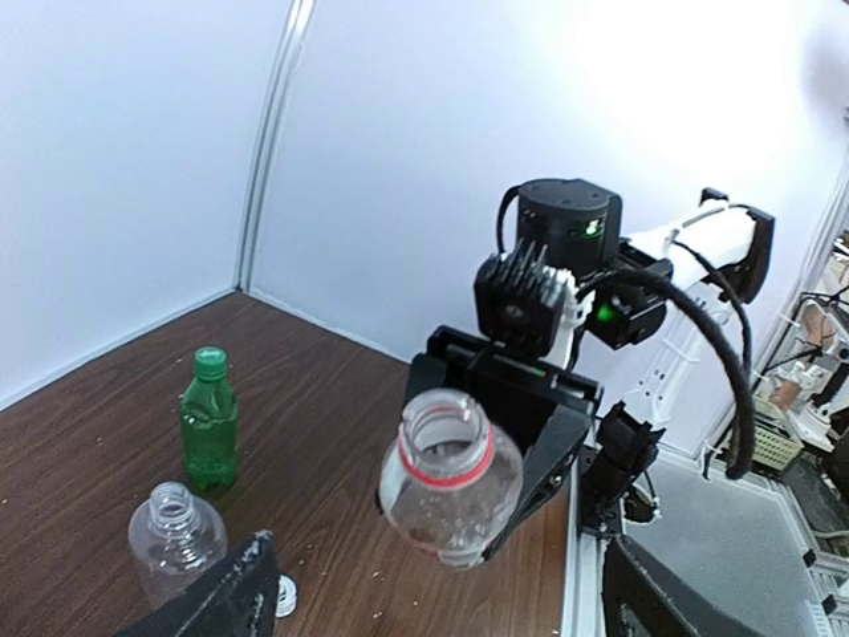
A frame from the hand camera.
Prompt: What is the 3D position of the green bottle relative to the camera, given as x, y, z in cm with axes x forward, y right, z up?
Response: [38.3, -21.7, -9.5]

